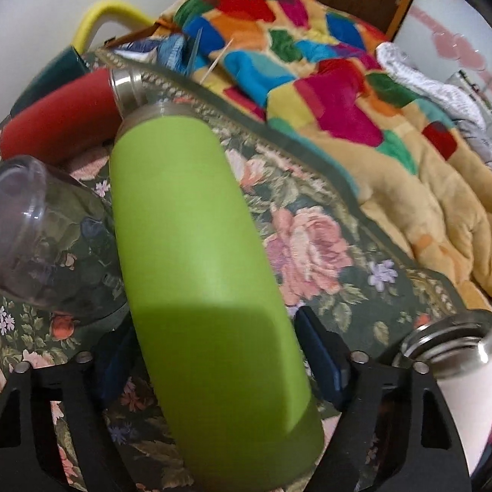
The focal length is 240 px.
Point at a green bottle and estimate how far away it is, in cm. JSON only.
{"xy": [215, 332], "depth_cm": 6.8}
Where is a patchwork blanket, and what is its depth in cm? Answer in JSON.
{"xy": [297, 65], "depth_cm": 36.2}
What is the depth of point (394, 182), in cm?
24.2
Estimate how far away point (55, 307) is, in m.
0.089
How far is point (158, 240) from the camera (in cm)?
7.6
